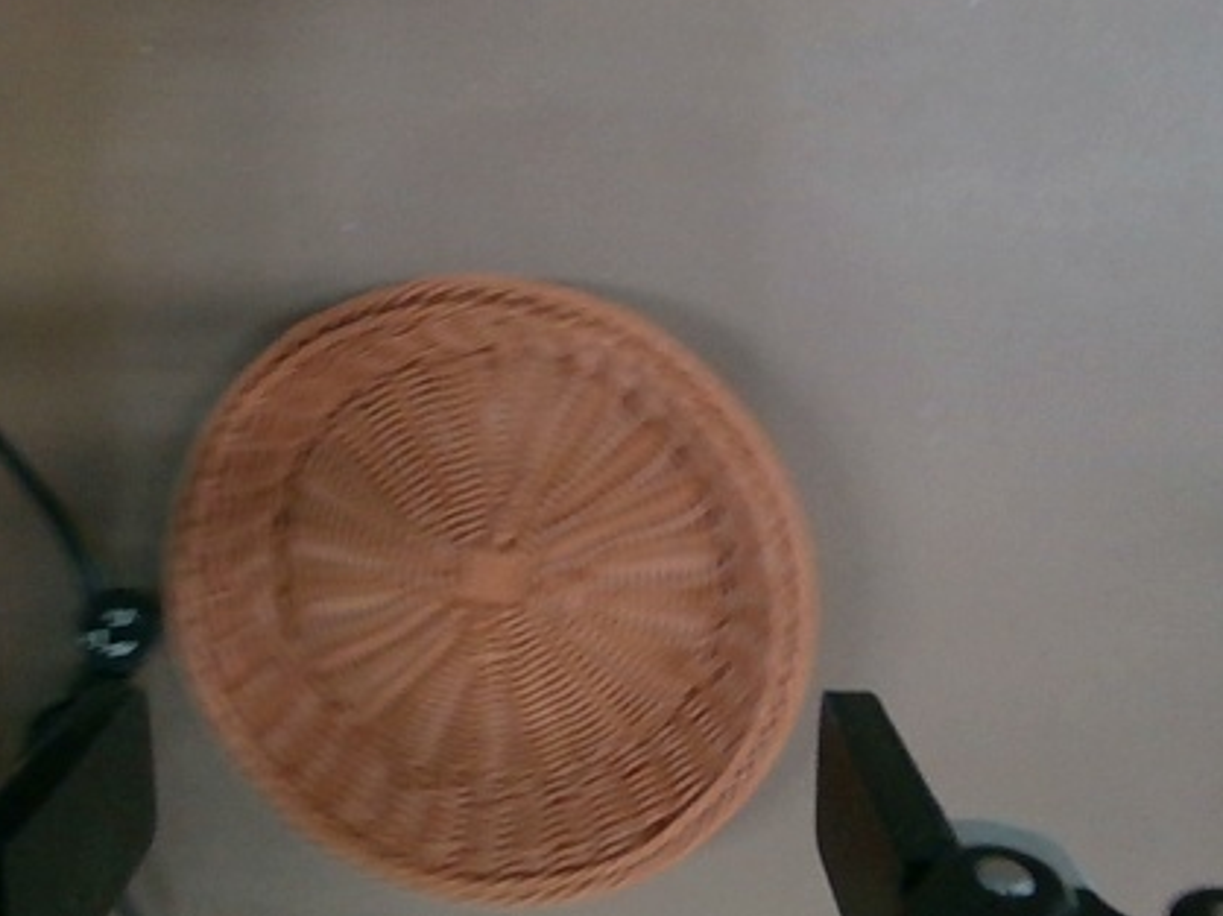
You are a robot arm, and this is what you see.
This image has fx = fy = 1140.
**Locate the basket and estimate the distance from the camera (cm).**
(495, 586), 54.4 cm

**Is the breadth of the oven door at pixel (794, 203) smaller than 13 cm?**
not in frame

